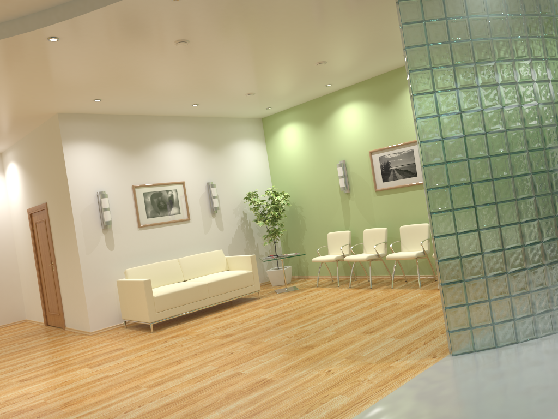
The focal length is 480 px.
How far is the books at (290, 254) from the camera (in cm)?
848.7
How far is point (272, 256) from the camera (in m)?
8.538
